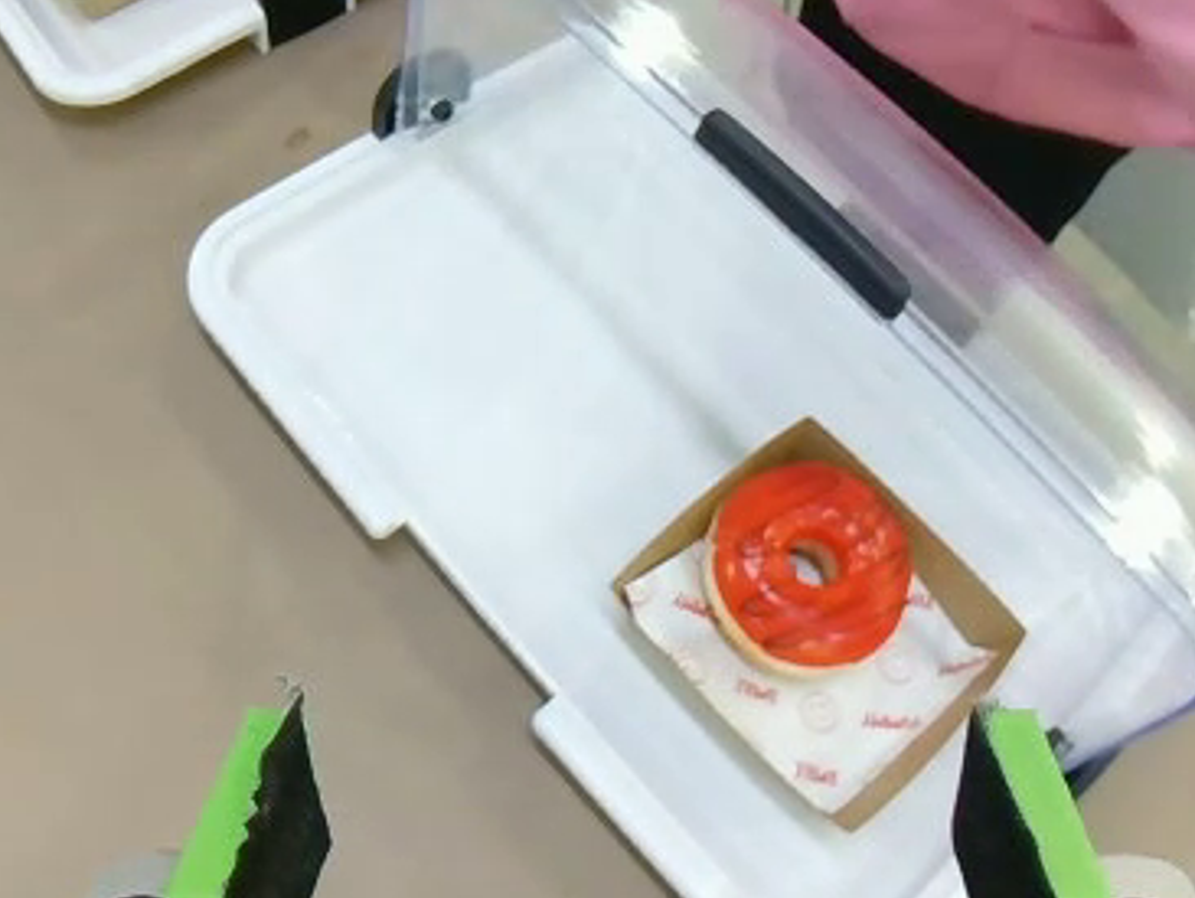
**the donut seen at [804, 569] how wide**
9.0cm

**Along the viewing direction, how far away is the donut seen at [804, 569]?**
50.1cm

